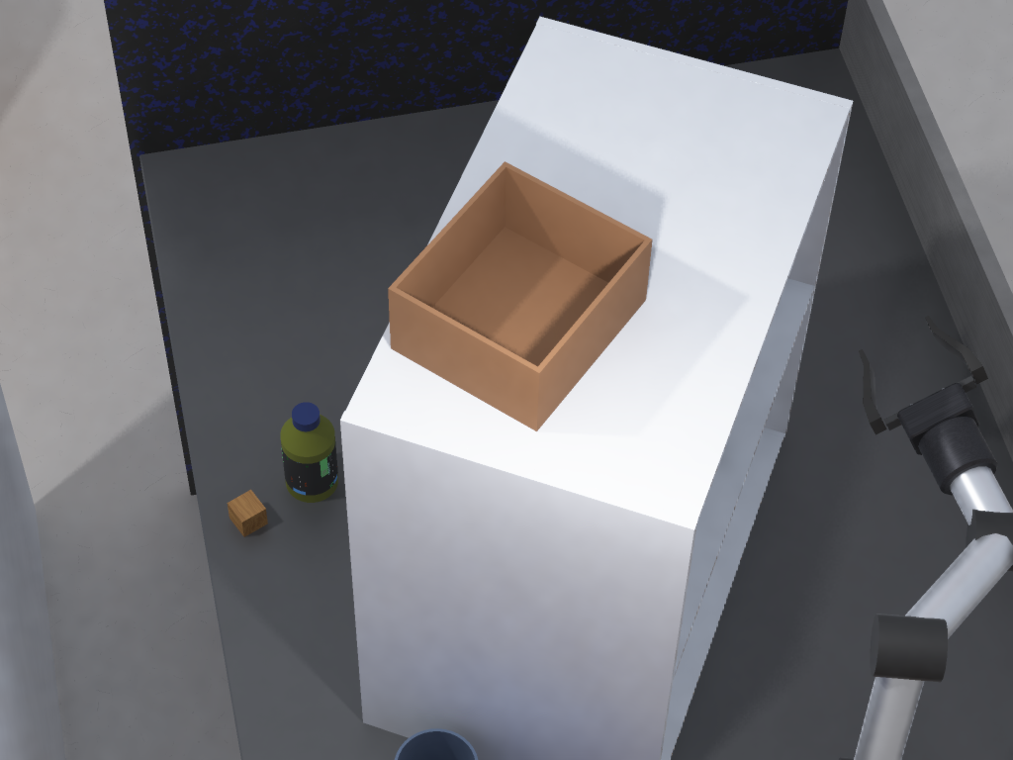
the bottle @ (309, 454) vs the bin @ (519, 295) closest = The bin.
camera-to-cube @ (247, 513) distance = 2.5 m.
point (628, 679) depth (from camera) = 2.1 m.
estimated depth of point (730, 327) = 2.0 m.
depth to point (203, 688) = 3.3 m.
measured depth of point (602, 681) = 2.1 m.
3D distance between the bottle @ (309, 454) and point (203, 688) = 0.9 m.
